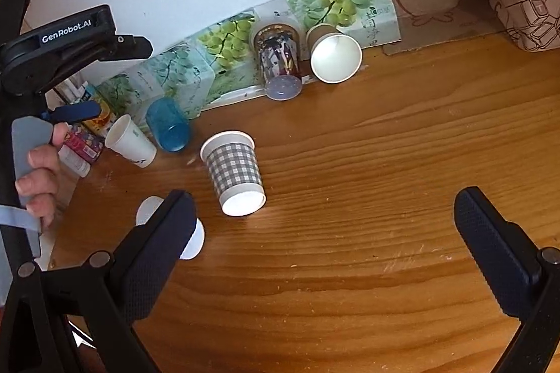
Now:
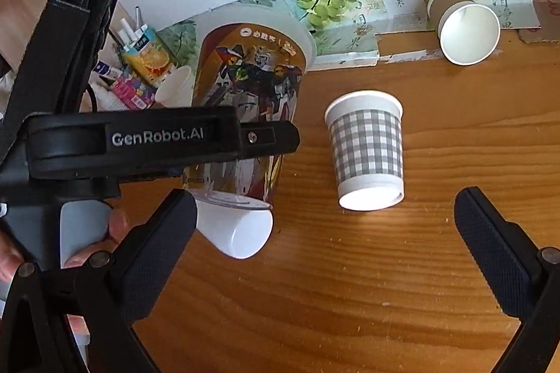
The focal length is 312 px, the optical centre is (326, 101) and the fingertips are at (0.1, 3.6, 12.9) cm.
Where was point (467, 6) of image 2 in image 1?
[331, 36]
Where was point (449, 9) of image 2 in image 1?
[317, 41]
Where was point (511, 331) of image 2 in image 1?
[389, 273]
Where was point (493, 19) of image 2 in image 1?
[353, 43]
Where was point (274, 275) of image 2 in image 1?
[214, 262]
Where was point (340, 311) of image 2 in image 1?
[263, 276]
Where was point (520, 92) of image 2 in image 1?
[381, 96]
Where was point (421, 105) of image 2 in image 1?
[305, 119]
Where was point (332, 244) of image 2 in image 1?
[249, 230]
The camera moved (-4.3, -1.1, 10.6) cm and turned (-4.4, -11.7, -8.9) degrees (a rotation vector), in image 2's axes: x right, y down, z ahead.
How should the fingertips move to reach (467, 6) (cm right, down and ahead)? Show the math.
In image 1: (331, 36)
Lens distortion: too large to triangulate
Depth by eye ≈ 28.1 cm
Right of the camera ≈ 14.2 cm
Down from the camera ≈ -9.6 cm
Offset = (right, down, depth) - fingertips = (14.2, -9.6, 28.1) - (0.1, 3.6, 12.9) = (14.1, -13.2, 15.2) cm
Is that point where the fingertips would close? no
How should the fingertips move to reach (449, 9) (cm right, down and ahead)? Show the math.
In image 1: (317, 41)
Lens distortion: too large to triangulate
Depth by eye ≈ 29.8 cm
Right of the camera ≈ 12.8 cm
Down from the camera ≈ -9.6 cm
Offset = (right, down, depth) - fingertips = (12.8, -9.6, 29.8) - (0.1, 3.6, 12.9) = (12.7, -13.2, 16.9) cm
Is that point where the fingertips would close? no
